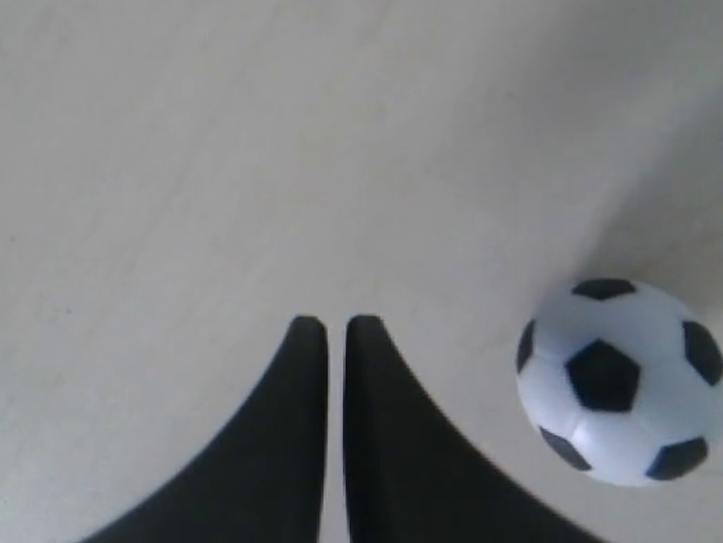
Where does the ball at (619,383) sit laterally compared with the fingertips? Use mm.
About 45 millimetres to the right.
